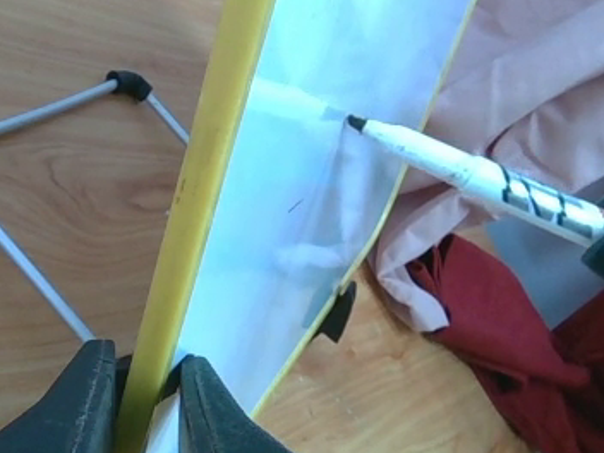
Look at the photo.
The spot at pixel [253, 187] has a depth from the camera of fourteen centimetres.
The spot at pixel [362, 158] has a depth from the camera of twenty-six centimetres.
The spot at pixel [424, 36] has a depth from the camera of twenty-nine centimetres.
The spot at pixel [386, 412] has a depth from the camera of forty-three centimetres.
